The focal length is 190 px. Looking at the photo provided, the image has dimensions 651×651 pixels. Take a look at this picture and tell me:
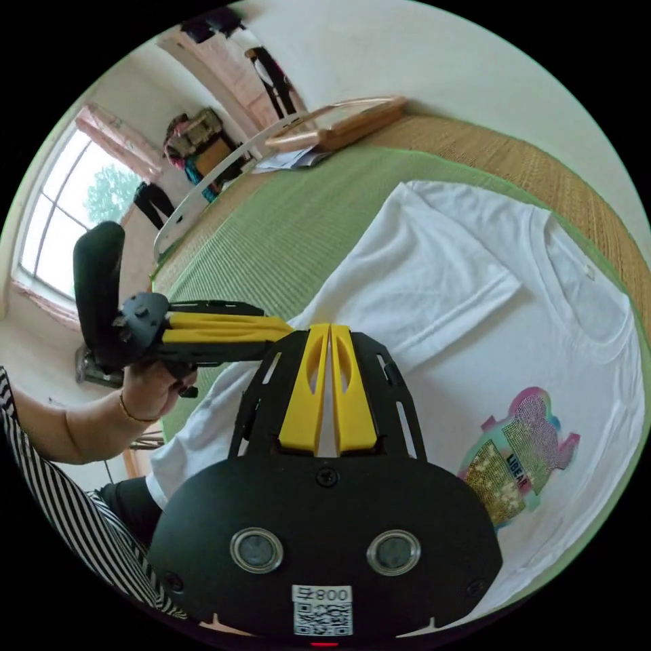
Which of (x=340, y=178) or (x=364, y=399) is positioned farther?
(x=340, y=178)

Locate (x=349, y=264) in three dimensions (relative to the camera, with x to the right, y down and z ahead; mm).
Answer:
(27, -81, 230)

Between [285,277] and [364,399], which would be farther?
[285,277]

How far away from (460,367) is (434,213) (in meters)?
0.21

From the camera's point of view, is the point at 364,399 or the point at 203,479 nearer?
the point at 203,479

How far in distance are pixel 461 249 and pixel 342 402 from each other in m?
0.23

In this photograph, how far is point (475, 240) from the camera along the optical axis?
186mm

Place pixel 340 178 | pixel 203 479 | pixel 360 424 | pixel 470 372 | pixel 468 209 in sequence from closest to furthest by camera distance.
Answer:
1. pixel 203 479
2. pixel 360 424
3. pixel 470 372
4. pixel 468 209
5. pixel 340 178

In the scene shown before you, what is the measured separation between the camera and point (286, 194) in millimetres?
394

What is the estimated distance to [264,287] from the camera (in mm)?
309

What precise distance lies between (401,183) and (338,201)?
12.0 cm

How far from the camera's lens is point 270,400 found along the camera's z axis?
0.07 meters

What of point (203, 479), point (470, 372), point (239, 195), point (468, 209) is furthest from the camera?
point (239, 195)

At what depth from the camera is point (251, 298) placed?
12.38 inches

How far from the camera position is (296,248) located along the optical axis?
0.31 metres

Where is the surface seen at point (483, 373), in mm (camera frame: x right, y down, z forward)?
(149, 42, 143)

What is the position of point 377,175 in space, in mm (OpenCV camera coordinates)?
(97, -305, 295)

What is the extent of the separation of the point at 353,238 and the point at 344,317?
5.35 inches

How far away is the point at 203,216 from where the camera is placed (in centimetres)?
61.9

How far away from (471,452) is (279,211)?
1.695 feet

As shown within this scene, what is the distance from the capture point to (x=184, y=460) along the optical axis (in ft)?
0.81

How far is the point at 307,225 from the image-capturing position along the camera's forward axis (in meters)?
0.32

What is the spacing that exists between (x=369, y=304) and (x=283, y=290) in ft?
0.48
